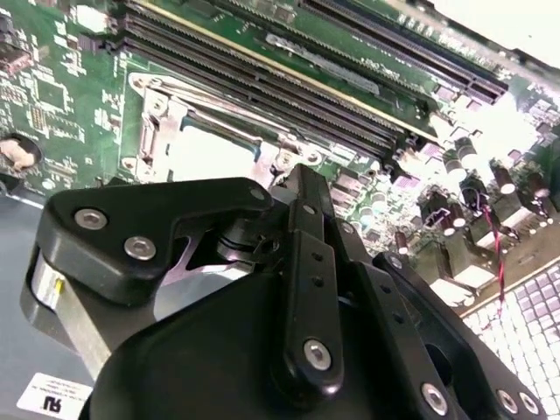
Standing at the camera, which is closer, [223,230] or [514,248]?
[223,230]

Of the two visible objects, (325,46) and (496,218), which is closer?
(325,46)

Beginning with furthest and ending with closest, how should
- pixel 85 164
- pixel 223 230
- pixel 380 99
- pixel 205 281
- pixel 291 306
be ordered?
pixel 205 281 → pixel 85 164 → pixel 380 99 → pixel 223 230 → pixel 291 306

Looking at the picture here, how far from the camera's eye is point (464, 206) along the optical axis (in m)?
0.19

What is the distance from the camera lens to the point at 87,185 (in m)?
0.23

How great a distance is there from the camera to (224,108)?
0.556ft

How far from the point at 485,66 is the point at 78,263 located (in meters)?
0.16

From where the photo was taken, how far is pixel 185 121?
0.571ft

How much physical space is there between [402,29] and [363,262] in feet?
0.31

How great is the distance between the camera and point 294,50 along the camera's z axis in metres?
0.13

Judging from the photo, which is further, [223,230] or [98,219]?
[223,230]

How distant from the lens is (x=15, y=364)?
0.18m

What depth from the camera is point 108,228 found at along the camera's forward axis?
0.244 feet

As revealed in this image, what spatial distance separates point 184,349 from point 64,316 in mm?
33

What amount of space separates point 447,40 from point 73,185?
0.23m

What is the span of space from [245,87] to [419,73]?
0.08 metres

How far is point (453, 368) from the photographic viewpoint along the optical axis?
0.09 m

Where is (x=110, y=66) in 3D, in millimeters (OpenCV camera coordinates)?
(-81, -68, 166)

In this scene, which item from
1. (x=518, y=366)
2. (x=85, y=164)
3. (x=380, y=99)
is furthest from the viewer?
(x=85, y=164)

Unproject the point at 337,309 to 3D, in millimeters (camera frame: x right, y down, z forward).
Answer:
(13, 23, 79)

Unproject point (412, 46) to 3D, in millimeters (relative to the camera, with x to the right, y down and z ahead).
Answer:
(52, -62, 133)

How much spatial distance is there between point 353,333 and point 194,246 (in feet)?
0.17

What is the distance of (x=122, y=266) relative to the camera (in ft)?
0.22
